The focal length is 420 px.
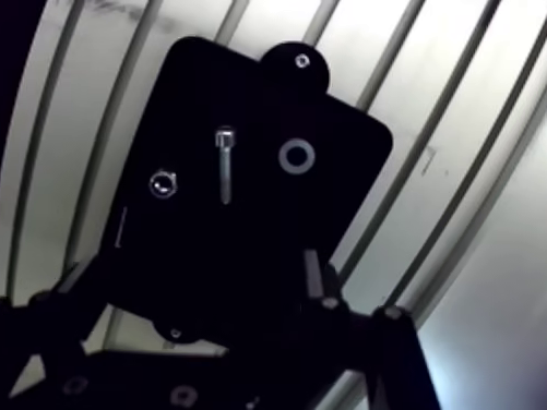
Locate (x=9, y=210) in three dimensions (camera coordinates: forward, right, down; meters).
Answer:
(0.280, -0.206, 0.003)

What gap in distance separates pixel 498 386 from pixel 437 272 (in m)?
0.175

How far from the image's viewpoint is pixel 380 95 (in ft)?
0.861

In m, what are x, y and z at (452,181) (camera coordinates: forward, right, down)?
(0.287, 0.131, -0.018)

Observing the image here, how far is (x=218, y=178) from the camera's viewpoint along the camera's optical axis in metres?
0.270

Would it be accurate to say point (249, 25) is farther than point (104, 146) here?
No

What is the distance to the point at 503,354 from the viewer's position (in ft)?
1.130

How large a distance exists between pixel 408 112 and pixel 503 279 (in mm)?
168

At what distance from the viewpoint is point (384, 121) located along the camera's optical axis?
26.9 centimetres

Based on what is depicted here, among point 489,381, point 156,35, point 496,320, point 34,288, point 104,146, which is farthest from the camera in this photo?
point 489,381

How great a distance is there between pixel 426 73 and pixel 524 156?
10.1 cm

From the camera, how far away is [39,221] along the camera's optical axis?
0.285 m

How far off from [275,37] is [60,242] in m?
0.216

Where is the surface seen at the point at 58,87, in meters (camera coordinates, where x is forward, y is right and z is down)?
(0.249, -0.146, -0.080)

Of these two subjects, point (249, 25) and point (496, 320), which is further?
point (496, 320)

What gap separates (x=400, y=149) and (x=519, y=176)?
0.328 ft

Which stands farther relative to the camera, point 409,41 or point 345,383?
point 345,383

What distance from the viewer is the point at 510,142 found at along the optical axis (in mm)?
278

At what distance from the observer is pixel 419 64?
0.255 meters

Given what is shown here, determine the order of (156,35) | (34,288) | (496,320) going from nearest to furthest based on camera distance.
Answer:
(156,35) < (34,288) < (496,320)

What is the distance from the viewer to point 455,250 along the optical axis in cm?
30.8

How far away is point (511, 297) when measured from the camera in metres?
0.318

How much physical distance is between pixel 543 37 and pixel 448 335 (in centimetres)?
25.9
